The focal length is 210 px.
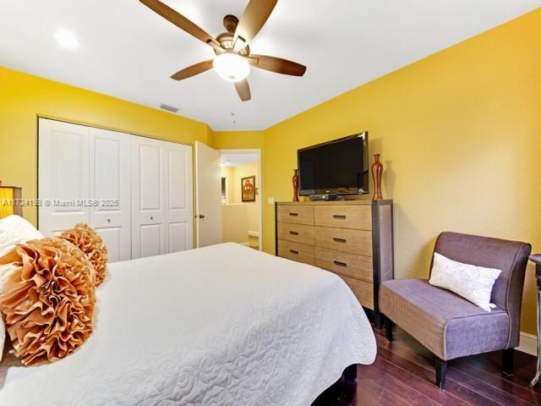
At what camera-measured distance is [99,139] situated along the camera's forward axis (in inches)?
101

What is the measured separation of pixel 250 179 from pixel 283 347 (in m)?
5.83

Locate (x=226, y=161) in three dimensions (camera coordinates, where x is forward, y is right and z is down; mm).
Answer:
(6156, -1298, -1199)

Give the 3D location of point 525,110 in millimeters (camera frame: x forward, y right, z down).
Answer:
(1543, 1868, -678)

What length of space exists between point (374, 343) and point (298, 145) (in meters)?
2.66

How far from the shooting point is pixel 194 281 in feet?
4.12

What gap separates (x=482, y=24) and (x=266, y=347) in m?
2.65

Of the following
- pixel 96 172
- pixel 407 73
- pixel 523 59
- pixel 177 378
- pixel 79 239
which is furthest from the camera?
pixel 96 172

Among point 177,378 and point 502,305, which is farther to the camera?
point 502,305

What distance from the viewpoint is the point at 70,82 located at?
2.33m

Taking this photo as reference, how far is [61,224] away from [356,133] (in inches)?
139

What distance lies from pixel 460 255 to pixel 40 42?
3797mm

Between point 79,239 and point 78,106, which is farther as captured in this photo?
point 78,106

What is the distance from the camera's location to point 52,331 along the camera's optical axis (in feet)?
2.09

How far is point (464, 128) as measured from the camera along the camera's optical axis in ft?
5.88

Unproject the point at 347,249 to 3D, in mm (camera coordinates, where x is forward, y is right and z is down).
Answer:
(2146, 789, 478)

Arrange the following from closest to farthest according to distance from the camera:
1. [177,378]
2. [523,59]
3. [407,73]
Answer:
1. [177,378]
2. [523,59]
3. [407,73]

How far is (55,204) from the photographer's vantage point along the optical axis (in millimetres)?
2305

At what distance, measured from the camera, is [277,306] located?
0.97m

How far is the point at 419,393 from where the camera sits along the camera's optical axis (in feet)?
4.19

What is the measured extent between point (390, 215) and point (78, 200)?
3.46 metres

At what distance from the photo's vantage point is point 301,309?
1.03 metres

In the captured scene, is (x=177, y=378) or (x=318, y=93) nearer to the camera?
(x=177, y=378)
